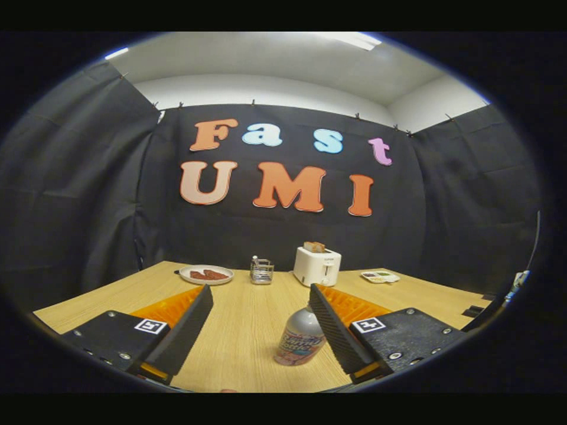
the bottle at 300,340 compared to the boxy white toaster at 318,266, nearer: the bottle
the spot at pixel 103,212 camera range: 53 cm
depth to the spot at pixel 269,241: 80 cm
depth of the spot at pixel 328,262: 61 cm
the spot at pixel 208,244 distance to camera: 77 cm
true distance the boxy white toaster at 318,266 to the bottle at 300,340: 42 cm
